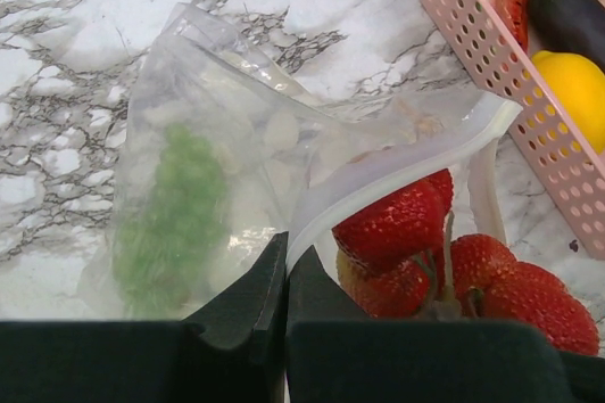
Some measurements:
Would the yellow lemon located at <576, 80> be right of centre in a horizontally flipped copy of this image?
Options: yes | no
Answer: no
Hit the yellow lemon located at <576, 80> from its left side, as seen in the image: would it move toward the picture's middle?
Options: yes | no
Answer: no
